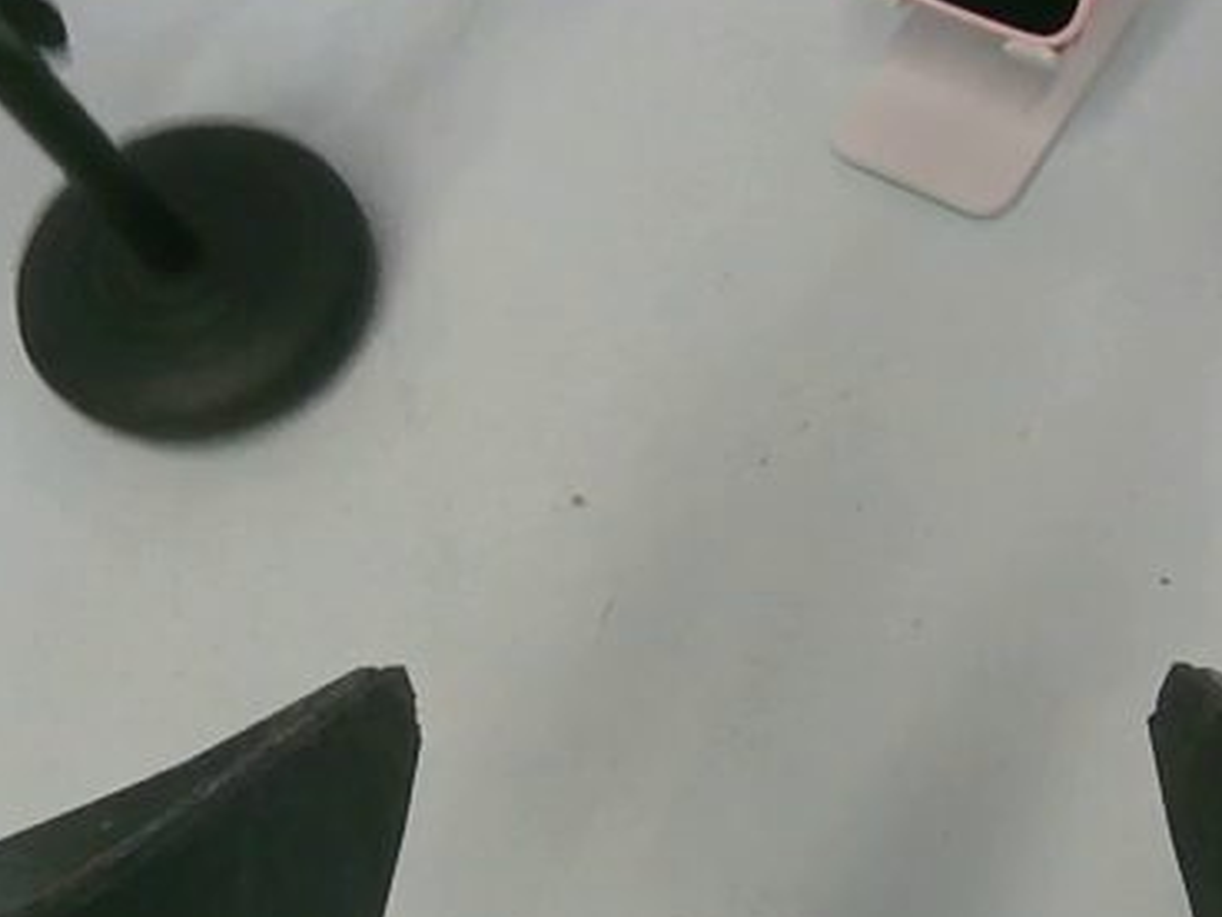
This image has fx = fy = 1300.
Question: If you cut the photo in half but wanted to keep the black round-based stand located at <204, 347>, which half would you keep, left or right?
Answer: Left

Question: Is a small leftward camera yaw a good way to centre the black round-based stand located at <204, 347>?
Answer: Yes

